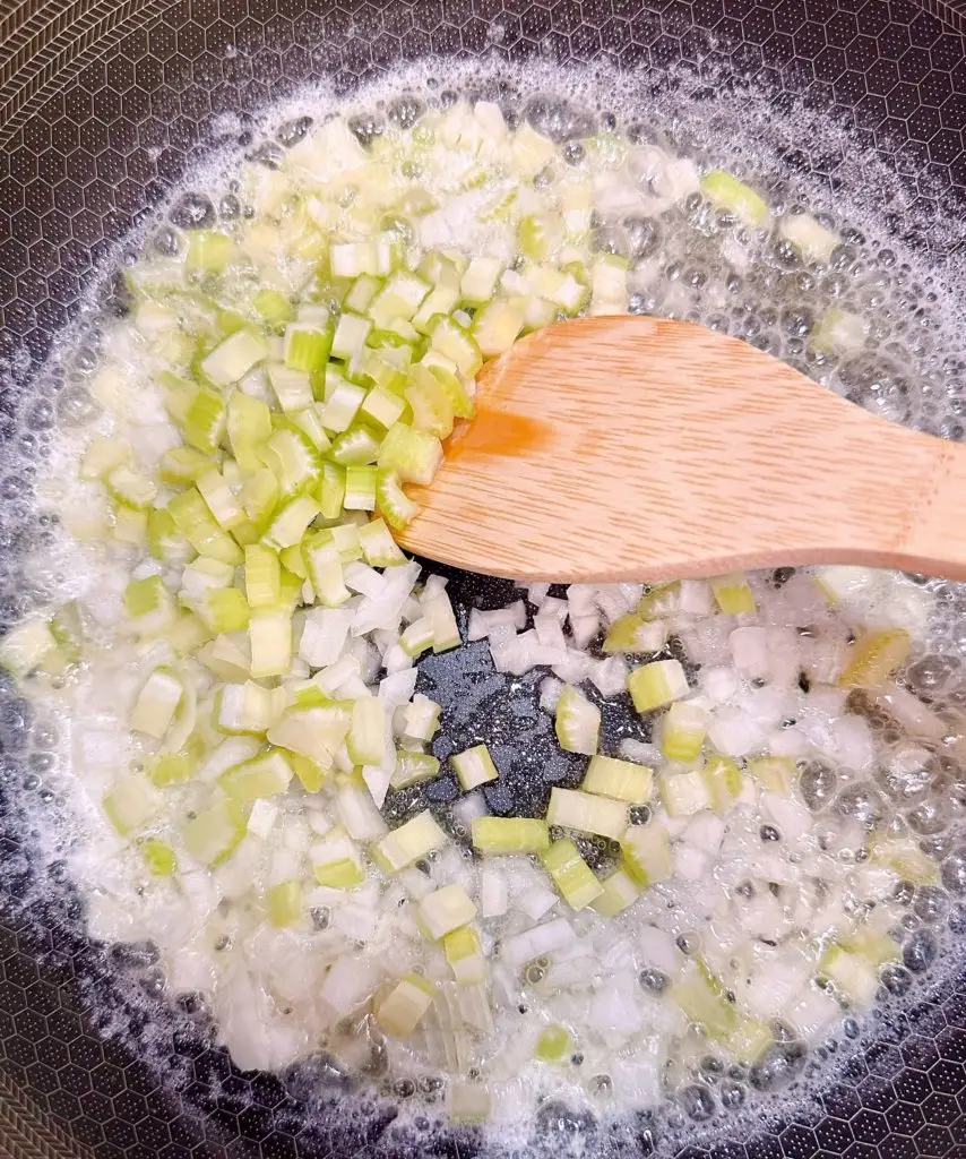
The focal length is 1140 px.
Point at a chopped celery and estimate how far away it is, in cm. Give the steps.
Position in the image: (587, 813)
Edge pixels: (549, 805), (627, 823)
Size in the image = √((627 − 549)² + (823 − 805)²) = 80 px
Real size ≈ 1.8 cm
Distance = focal length × real size ÷ size in the image = 1140 × 1.8 ÷ 80 = 25.6 cm
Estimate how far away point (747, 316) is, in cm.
28.6
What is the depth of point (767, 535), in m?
0.226
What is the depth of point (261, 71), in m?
0.286
